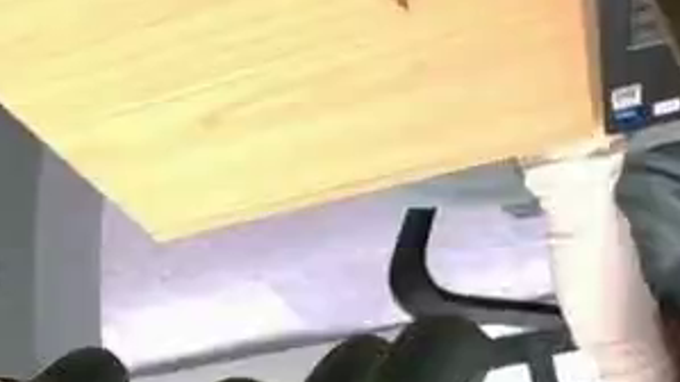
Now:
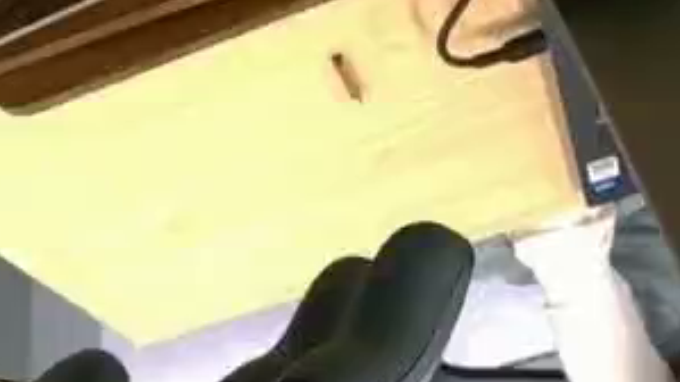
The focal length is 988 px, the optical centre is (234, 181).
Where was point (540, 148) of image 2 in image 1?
[567, 72]
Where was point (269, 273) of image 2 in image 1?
[293, 182]
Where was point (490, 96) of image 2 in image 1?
[528, 14]
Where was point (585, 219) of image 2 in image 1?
[597, 151]
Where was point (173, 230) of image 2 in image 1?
[208, 126]
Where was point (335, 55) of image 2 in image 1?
out of view
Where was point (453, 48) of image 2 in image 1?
out of view
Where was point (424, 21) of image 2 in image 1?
out of view
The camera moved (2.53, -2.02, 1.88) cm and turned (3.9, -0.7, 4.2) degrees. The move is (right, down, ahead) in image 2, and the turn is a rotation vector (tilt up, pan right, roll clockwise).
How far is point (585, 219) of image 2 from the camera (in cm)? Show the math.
In image 1: (597, 151)
Lens distortion: small
Corrected for the turn = (597, 151) rotated by (-3.9, 0.7, -4.2) degrees = (610, 191)
Parallax in y = 191 − 219 = -28 px
Pixels from centre = 191 − 181 = 10 px
Depth = (focal length × move down − pixels from centre × move ahead) / parallax = (988 × (-2.02) − 10 × 1.88) / (-28) = (-1995.76 − 18.8) / (-28) = -2014.56 / (-28) = 71.9 cm
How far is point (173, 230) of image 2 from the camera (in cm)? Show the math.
In image 1: (208, 126)
Lens distortion: small
Corrected for the turn = (208, 126) rotated by (-3.9, 0.7, -4.2) degrees = (219, 195)
Parallax in x = 219 − 173 = 46 px
Pixels from centre = 219 − 234 = -15 px
Depth = (focal length × move right − pixels from centre × move ahead) / parallax = (988 × 2.53 − (-15) × 1.88) / 46 = (2499.64 − (-28.2)) / 46 = 2527.84 / 46 = 55.0 cm
